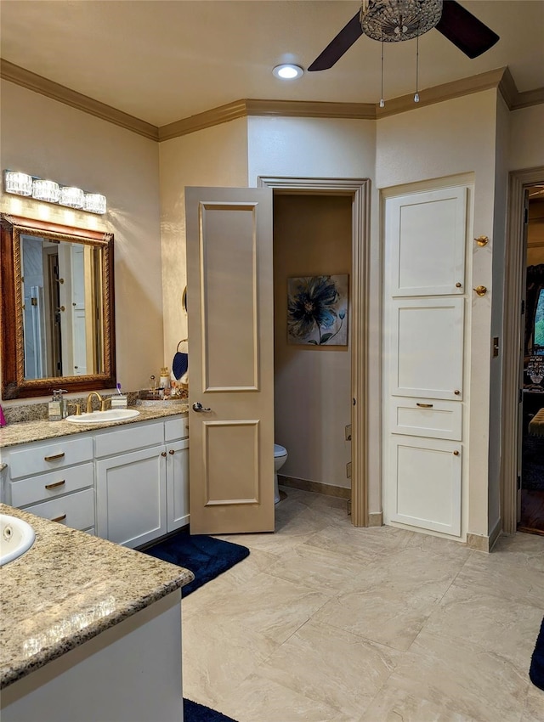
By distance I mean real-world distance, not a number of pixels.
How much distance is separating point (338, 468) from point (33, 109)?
3.31 meters

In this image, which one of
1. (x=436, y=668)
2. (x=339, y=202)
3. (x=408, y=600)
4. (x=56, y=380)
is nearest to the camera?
(x=436, y=668)

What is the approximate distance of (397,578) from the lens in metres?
2.74

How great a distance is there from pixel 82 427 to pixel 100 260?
124 centimetres

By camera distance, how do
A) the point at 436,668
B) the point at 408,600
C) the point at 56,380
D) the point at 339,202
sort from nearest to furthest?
the point at 436,668
the point at 408,600
the point at 56,380
the point at 339,202

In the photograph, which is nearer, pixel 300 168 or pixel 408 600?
pixel 408 600

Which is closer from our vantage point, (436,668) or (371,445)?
(436,668)

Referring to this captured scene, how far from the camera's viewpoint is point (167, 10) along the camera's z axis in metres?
2.31

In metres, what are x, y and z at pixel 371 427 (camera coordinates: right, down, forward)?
(0.70, 0.46, 3.43)

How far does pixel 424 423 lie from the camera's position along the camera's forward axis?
130 inches

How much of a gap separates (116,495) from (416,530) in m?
1.98

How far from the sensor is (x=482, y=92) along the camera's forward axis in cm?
292

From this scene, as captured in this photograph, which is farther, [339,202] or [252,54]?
[339,202]

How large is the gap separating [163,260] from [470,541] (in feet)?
9.56

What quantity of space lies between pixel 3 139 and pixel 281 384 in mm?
2668

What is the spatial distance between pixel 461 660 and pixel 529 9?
9.62 feet

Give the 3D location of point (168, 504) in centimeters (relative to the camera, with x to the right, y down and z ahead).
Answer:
(-67, 93, 318)

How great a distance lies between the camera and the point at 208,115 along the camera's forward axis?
3.42 m

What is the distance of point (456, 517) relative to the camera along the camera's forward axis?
3.18 m

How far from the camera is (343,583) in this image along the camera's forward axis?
2.68 meters

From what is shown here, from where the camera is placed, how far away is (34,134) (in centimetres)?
296

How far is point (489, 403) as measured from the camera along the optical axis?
3.03 metres

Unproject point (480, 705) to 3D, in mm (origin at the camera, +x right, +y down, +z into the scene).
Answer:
(770, 1272, 1816)
